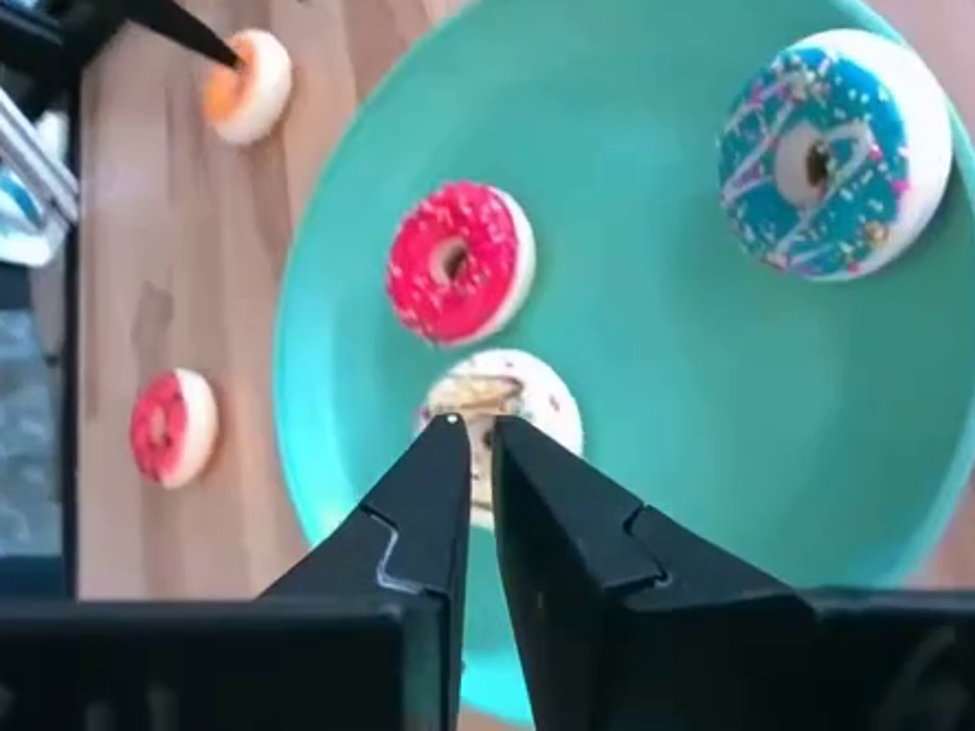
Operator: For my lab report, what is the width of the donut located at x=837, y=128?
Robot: Around 0.045 meters, I'd say.
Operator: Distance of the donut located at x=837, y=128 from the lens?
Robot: I'd estimate 0.136 meters.
